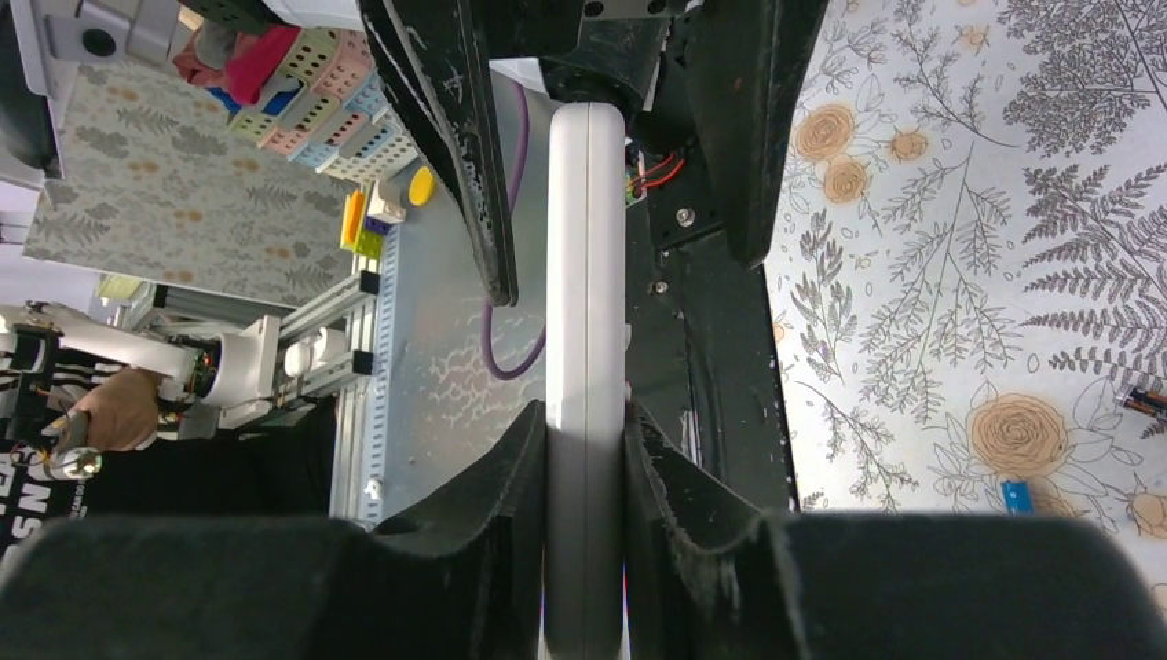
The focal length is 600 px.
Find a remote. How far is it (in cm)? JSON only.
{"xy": [585, 275], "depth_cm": 12.4}
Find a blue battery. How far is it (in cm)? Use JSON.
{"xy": [1016, 495], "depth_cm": 27.4}
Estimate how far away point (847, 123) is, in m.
0.379
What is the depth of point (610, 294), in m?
0.124
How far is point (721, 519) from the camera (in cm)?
7.3
